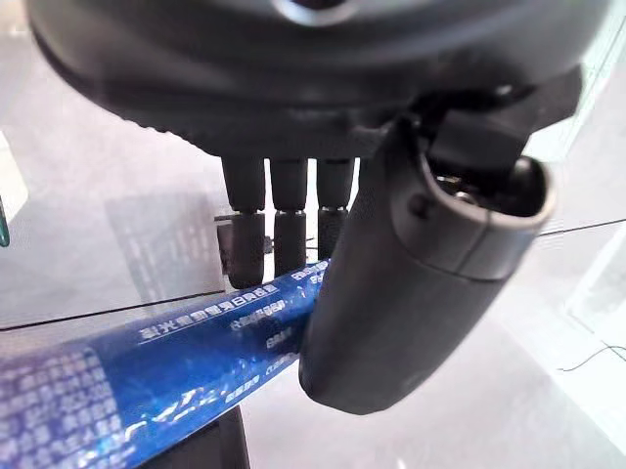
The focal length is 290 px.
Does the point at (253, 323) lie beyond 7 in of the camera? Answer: no
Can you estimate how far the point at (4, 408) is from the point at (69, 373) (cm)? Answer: 1.3 cm
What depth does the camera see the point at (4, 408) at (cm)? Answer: 6.2 cm
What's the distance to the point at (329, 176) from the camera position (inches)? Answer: 5.9 in
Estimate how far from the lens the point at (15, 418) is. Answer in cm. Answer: 6.2 cm
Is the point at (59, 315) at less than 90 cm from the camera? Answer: yes
